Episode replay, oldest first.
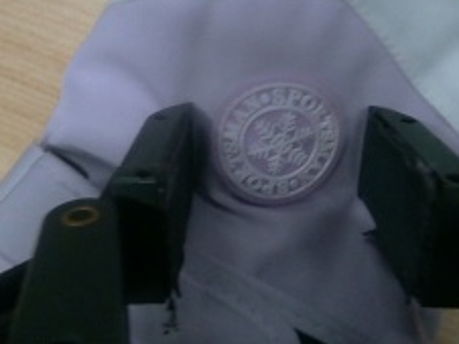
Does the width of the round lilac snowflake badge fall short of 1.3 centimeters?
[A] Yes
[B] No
B
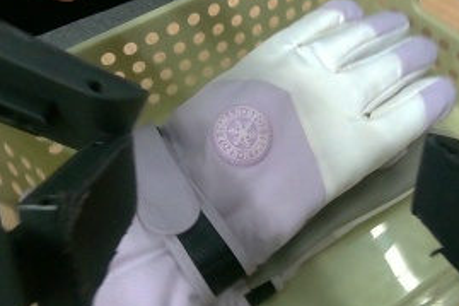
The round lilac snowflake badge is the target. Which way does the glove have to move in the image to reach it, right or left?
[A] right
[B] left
B
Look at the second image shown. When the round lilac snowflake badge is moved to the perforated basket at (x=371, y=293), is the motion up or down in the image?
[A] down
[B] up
A
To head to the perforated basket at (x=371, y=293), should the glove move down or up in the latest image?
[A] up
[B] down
B
